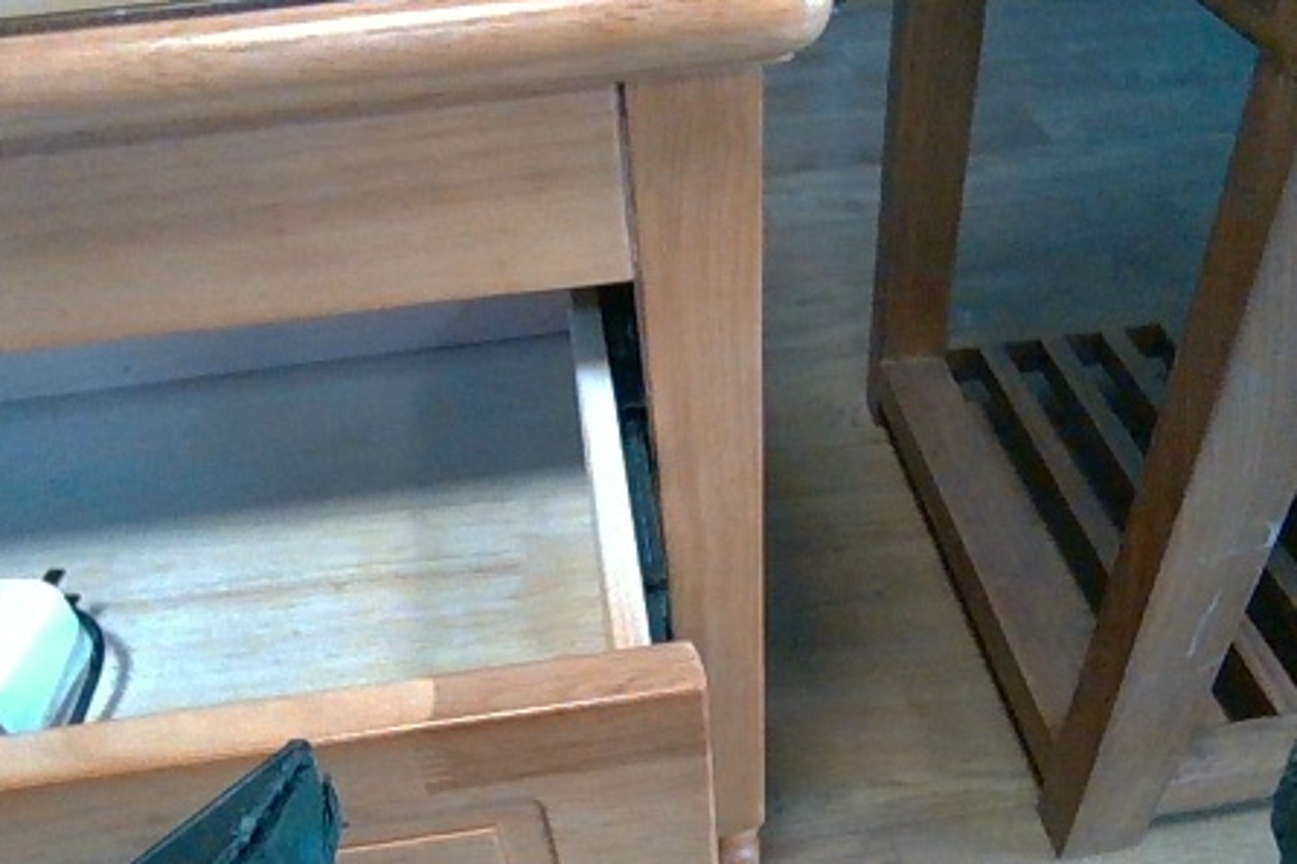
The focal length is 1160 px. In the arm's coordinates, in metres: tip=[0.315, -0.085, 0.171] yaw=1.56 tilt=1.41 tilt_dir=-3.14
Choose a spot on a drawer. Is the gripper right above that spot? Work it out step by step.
Drawer: pixel (484, 821)
Going straight down, the gripper lands: below the picture
Error right in the picture ~ -0.062 m
Error up in the picture ~ 0.091 m
Picture right, in the arm's axes = (cos(yaw), sin(yaw)) = (cos(1.56), sin(1.56)) = (0.011, 1.000)
Picture up, in the arm's axes = (-sin(yaw), cos(yaw)) = (-1.000, 0.011)
Move = error right * picture right + error up * picture up = -0.062 * (0.011, 1.000) + 0.091 * (-1.000, 0.011) = (-0.092, -0.061) m
Target = tip + move = (0.315, -0.085) + (-0.092, -0.061) = (0.223, -0.146) m
Length of the move = sqrt((-0.092)**2 + (-0.061)**2) = 0.110 m
Lined up (within 0.02 m)? 0.110 >= 0.02, so no
